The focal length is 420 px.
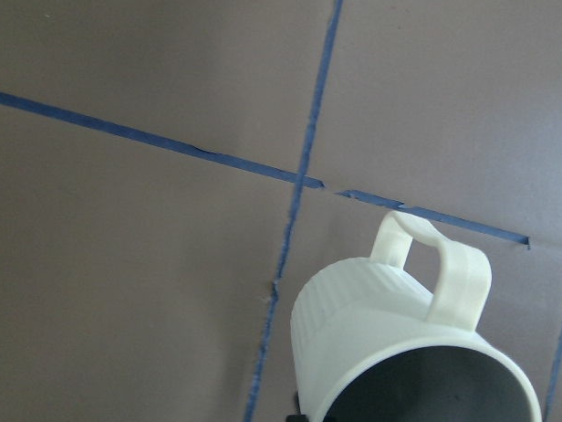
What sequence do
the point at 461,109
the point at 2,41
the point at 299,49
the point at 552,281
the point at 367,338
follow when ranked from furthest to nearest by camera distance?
the point at 552,281, the point at 461,109, the point at 299,49, the point at 2,41, the point at 367,338

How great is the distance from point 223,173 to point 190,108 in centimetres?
6.8

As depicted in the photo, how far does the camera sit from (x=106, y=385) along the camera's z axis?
39.3 cm

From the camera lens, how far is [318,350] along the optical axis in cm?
21.6

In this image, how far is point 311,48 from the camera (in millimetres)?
432

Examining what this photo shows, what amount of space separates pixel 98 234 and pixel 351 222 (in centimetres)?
25.1

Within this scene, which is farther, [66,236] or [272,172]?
[272,172]

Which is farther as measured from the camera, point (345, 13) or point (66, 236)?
point (345, 13)

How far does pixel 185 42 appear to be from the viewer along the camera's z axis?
1.304 ft

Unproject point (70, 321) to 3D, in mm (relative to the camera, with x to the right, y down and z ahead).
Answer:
(-190, 99, 382)

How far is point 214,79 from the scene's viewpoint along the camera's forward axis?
1.334 feet

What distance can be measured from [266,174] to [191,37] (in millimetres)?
146

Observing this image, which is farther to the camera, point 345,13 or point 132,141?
point 345,13

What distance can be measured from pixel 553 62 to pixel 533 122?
0.080 meters

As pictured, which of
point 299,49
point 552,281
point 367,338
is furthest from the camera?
point 552,281

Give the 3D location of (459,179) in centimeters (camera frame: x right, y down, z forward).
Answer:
(20.6, -3.6, 48.9)

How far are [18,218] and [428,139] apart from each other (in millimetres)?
416

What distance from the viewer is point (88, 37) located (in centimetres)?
37.5

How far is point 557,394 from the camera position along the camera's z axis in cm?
54.8

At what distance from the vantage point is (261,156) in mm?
423

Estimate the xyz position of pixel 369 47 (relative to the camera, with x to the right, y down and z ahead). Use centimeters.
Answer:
(9.3, -17.3, 44.9)

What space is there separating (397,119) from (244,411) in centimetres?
34.7

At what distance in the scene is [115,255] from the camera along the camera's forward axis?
0.390 metres
